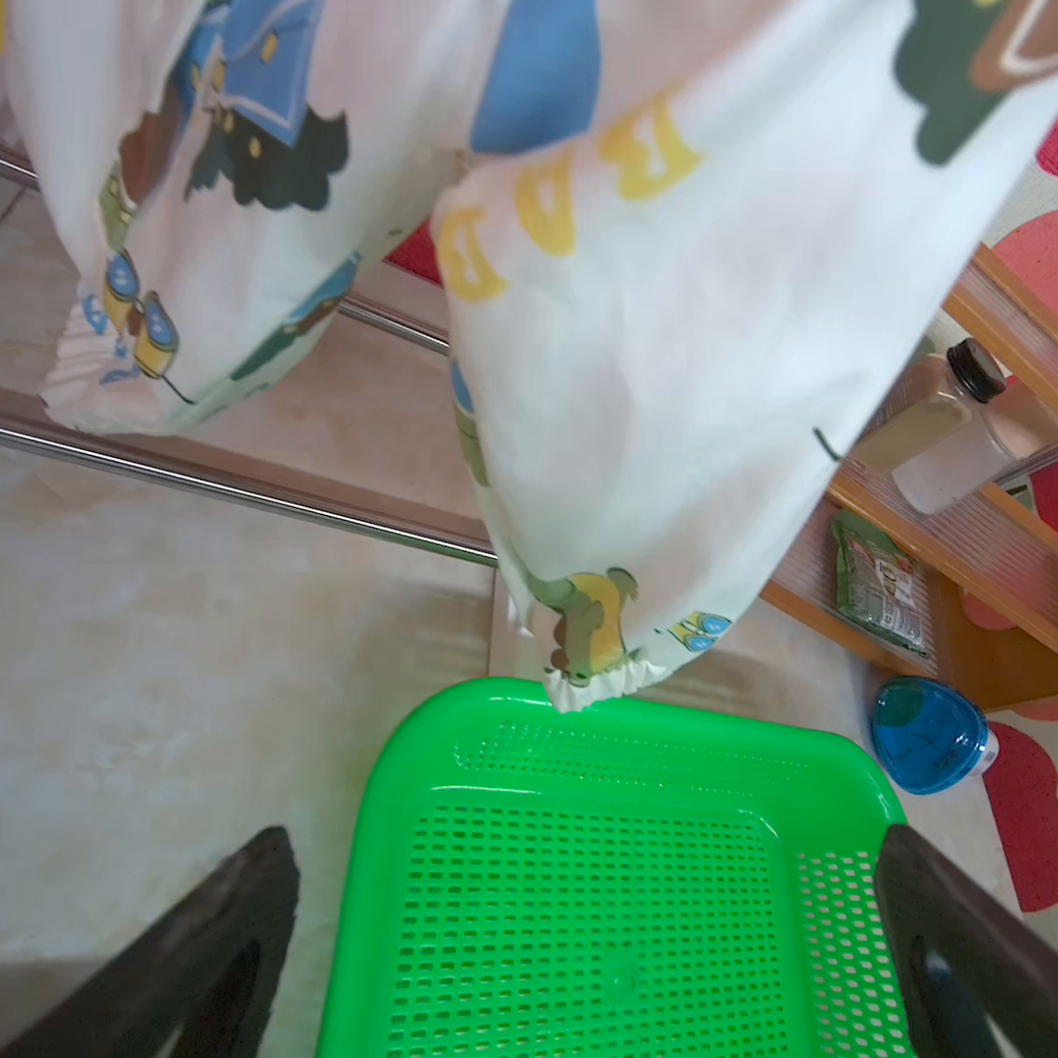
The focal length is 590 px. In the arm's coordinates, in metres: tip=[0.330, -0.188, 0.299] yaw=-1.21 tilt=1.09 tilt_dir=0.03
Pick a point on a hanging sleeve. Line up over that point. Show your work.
Hanging sleeve: pixel (669, 366)
Spot straight below the gripper: (298, 876)
Error right in the image ≈ -0.008 m (as if seen from straight overhead; perspective puts the point's pixel right of the landing spot)
Error up in the image ≈ 0.065 m
Image right, in the arm's axes = (cos(yaw), sin(yaw)) = (cos(-1.21), sin(-1.21)) = (0.353, -0.936)
Image up, in the arm's axes = (-sin(yaw), cos(yaw)) = (0.936, 0.353)
Move = error right × image right + error up × image up = -0.008 × (0.353, -0.936) + 0.065 × (0.936, 0.353) = (0.058, 0.030) m
Target = tip + move = (0.330, -0.188) + (0.058, 0.030) = (0.388, -0.158) m
Distance to move = √(0.058² + 0.030²) = 0.065 m
Lined up before the move (within 0.02 m)? 0.065 ≥ 0.02, so no
